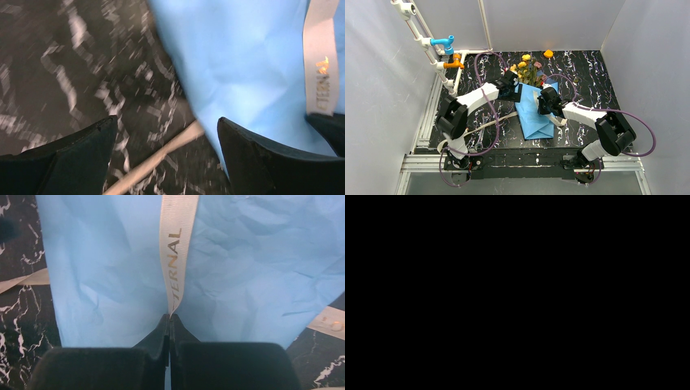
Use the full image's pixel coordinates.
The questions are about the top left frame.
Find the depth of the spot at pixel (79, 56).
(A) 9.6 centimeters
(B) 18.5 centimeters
B
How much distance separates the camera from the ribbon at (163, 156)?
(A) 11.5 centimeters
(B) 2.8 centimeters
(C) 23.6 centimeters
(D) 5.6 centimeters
C
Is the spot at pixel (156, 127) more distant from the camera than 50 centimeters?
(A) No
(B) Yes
A
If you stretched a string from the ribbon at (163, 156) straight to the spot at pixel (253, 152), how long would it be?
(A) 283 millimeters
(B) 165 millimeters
B
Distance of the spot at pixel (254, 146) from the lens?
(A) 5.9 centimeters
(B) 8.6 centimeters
B
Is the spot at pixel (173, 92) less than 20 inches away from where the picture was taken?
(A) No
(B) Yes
B
